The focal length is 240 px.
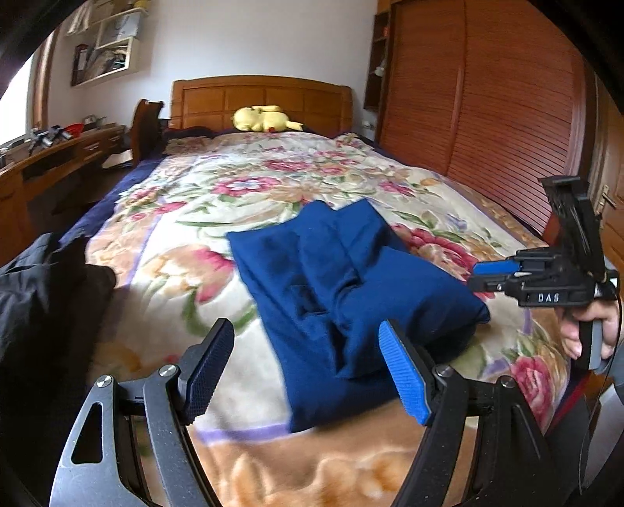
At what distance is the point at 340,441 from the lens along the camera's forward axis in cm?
14.6

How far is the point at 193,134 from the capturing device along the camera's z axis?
125.0cm

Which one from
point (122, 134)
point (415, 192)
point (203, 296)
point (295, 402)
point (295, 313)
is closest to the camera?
point (295, 402)

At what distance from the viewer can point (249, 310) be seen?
0.271 metres

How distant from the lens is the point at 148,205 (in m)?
0.503

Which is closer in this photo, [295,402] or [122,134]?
[295,402]

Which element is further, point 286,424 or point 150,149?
point 150,149

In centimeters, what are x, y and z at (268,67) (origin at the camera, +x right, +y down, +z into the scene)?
(-28.1, -144.9, 134.2)

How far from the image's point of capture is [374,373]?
18.0 cm

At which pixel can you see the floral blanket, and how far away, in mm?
[187,218], 456 mm

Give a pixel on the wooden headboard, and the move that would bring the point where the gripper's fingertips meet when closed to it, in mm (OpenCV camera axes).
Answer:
(257, 95), offset (-345, -1216, 1260)

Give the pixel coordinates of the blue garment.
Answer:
[343,296]

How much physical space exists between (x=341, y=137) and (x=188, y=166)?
3.711 ft

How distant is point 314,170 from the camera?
0.864 meters

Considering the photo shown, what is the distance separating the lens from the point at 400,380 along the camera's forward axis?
0.274 feet

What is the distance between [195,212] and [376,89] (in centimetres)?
180.3

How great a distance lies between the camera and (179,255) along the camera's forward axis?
0.346 m

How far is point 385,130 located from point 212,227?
1.521 metres

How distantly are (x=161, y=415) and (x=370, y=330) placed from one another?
0.511ft

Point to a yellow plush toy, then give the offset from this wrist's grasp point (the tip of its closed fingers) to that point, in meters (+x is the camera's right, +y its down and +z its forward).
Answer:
(263,118), offset (-0.273, -0.959, 1.211)

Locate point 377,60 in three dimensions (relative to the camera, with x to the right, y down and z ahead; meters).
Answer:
(0.577, -1.623, 1.367)
